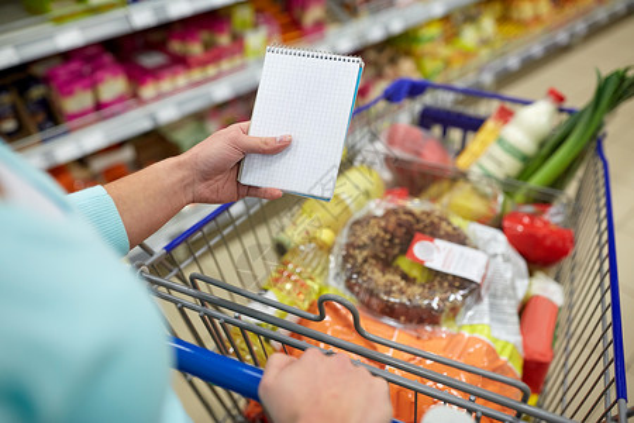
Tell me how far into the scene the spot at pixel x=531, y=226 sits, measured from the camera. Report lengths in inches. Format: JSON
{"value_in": 32.3}
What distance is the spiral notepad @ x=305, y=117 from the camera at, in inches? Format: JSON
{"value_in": 24.2}
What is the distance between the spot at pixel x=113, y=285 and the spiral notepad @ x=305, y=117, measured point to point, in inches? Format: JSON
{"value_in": 12.9}
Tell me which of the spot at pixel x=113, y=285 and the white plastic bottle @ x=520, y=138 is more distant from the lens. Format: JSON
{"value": "white plastic bottle @ x=520, y=138"}
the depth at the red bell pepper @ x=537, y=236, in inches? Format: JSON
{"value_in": 31.8}
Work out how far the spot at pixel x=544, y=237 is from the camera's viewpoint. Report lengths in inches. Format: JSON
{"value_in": 31.7}
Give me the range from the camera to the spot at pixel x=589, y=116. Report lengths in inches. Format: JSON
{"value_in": 33.9}
